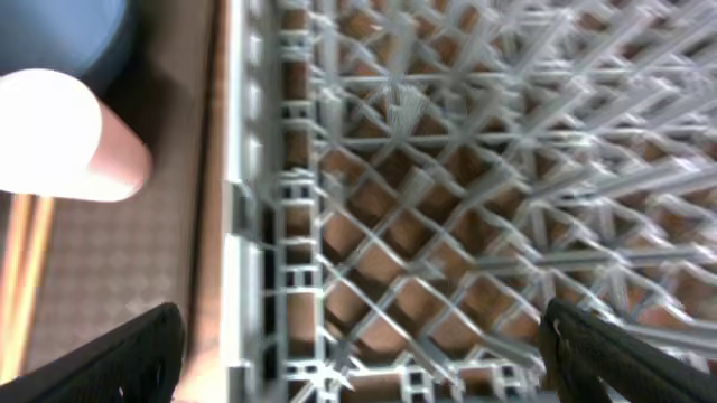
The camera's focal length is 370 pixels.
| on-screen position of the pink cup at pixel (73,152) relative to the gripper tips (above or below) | above |
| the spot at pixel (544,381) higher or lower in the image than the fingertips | lower |
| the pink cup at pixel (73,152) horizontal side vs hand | left |
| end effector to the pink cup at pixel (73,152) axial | 13.4 cm |
